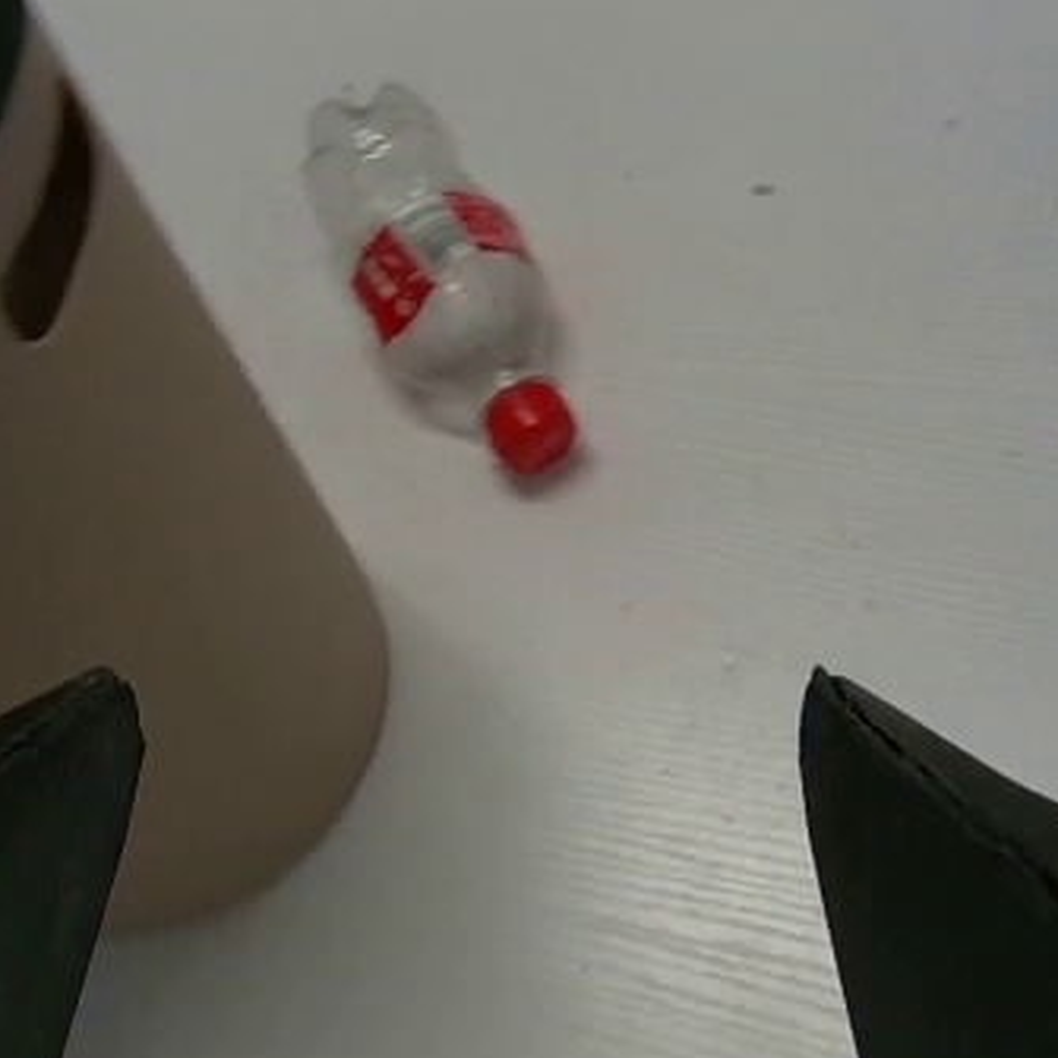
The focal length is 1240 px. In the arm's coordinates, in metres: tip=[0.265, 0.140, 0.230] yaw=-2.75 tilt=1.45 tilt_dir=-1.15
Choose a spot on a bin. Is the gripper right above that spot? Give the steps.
Bin: at (45, 551)
Going straight down, the gripper lands at: (707, 1051)
Error right in the picture ≈ -0.106 m
Error up in the picture ≈ 0.070 m
Picture right, in the arm's axes = (cos(yaw), sin(yaw)) = (cos(-2.75), sin(-2.75)) = (-0.924, -0.382)
Picture up, in the arm's axes = (-sin(yaw), cos(yaw)) = (0.382, -0.924)
Move = error right × picture right + error up × picture up = -0.106 × (-0.924, -0.382) + 0.070 × (0.382, -0.924) = (0.125, -0.024) m
Target = tip + move = (0.265, 0.140) + (0.125, -0.024) = (0.390, 0.116) m
Distance to move = √(0.125² + (-0.024)²) = 0.127 m
Lined up (within 0.02 m)? 0.127 ≥ 0.02, so no
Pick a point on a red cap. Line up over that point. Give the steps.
Red cap: at (532, 427)
Going straight down, the gripper lands at: (707, 1051)
Error right in the picture ≈ -0.039 m
Error up in the picture ≈ 0.193 m
Picture right, in the arm's axes = (cos(yaw), sin(yaw)) = (cos(-2.75), sin(-2.75)) = (-0.924, -0.382)
Picture up, in the arm's axes = (-sin(yaw), cos(yaw)) = (0.382, -0.924)
Move = error right × picture right + error up × picture up = -0.039 × (-0.924, -0.382) + 0.193 × (0.382, -0.924) = (0.110, -0.163) m
Target = tip + move = (0.265, 0.140) + (0.110, -0.163) = (0.375, -0.023) m
Distance to move = √(0.110² + (-0.163)²) = 0.197 m
Lined up before moving (within 0.02 m)? 0.197 ≥ 0.02, so no
